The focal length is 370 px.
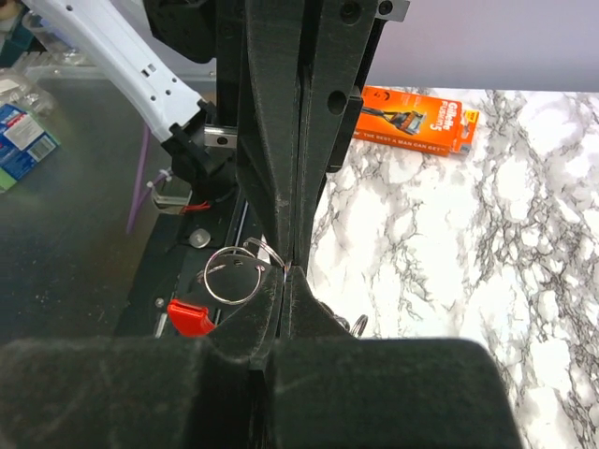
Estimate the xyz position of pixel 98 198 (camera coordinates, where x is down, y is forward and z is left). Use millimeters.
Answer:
(-44, 578, 322)

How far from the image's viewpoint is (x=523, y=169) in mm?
539

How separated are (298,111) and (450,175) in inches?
17.92

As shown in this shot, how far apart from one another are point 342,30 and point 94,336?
48.0 cm

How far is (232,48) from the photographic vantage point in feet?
0.508

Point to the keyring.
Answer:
(235,275)

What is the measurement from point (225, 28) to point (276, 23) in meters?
0.026

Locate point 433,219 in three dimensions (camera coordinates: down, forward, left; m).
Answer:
(-0.010, 0.511, -0.183)

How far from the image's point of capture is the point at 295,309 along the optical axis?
0.319 feet

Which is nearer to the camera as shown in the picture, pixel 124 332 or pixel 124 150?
pixel 124 332

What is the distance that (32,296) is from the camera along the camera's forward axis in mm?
501

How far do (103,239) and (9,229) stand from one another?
16.4cm

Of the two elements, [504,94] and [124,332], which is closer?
[124,332]

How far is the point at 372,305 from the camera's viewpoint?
0.457 meters

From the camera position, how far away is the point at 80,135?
25.87 inches

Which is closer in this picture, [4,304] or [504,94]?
[4,304]

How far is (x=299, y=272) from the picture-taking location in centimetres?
13.4

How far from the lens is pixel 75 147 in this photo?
64.3 centimetres
